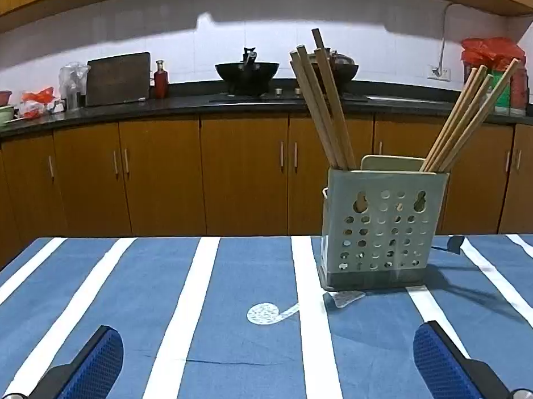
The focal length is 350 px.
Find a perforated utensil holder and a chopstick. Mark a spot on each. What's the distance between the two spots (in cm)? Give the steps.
Perforated utensil holder: at (382, 209), depth ≈ 35.8 cm
Chopstick: at (321, 58), depth ≈ 28.7 cm
Difference across the image ≈ 15.1 cm
Depth difference = 35.8 − 28.7 = 7.1 cm
Distance = √(difference across the image² + depth difference²) = √(15.1² + 7.1²) = 16.7 cm
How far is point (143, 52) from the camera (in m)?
1.803
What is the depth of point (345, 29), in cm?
179.5
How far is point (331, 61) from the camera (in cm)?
151.8
